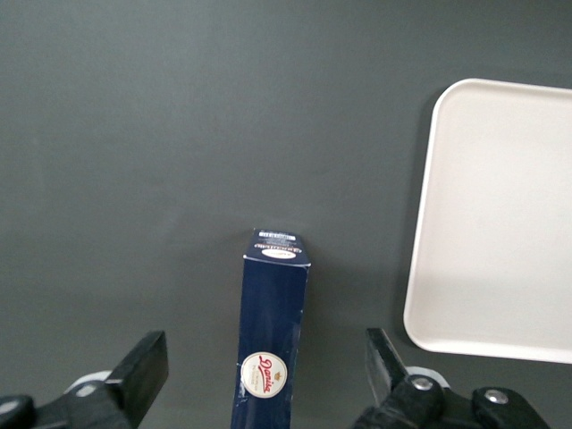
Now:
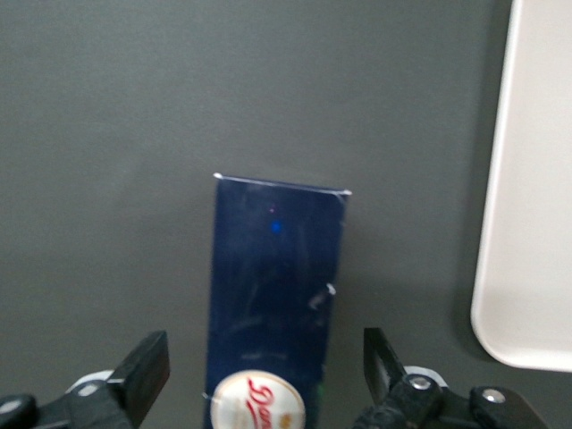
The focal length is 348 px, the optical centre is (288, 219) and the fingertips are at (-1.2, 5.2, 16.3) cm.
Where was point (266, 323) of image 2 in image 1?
[268, 329]
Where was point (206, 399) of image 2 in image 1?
[238, 365]
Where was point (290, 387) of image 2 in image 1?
[280, 359]
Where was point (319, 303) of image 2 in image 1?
[295, 319]
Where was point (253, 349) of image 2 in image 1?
[262, 341]
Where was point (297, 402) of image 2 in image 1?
[283, 367]
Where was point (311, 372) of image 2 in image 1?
[290, 352]
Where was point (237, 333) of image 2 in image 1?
[254, 334]
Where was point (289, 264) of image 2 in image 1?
[279, 301]
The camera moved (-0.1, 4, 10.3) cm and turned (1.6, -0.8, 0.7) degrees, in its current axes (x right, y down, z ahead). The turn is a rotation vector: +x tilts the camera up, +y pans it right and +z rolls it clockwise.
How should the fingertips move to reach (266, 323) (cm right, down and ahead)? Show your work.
In image 1: (268, 329)
Lens distortion: small, but the point shifts too little to triangulate reliably
Estimated depth: about 15.0 cm
Right of the camera = (x - centre x) * depth / focal length = (266 - 288) * 15.0 / 348 = -0.9 cm
Down from the camera = (y - centre y) * depth / focal length = (323 - 219) * 15.0 / 348 = 4.5 cm
Offset = (right, down, depth) - fingertips = (-0.9, 4.5, 15.0) - (-1.2, 5.2, 16.3) = (0.3, -0.7, -1.3) cm
Is that point where the fingertips would close? yes
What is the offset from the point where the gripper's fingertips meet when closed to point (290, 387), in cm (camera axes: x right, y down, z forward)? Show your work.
In image 1: (280, 359)
Lens distortion: small, but the point shifts too little to triangulate reliably
Estimated depth: about 15.2 cm
Right of the camera = (x - centre x) * depth / focal length = (290 - 288) * 15.2 / 348 = 0.1 cm
Down from the camera = (y - centre y) * depth / focal length = (387 - 219) * 15.2 / 348 = 7.3 cm
Offset = (right, down, depth) - fingertips = (0.1, 7.3, 15.2) - (-1.2, 5.2, 16.3) = (1.3, 2.1, -1.1) cm
Is that point where the fingertips would close? no
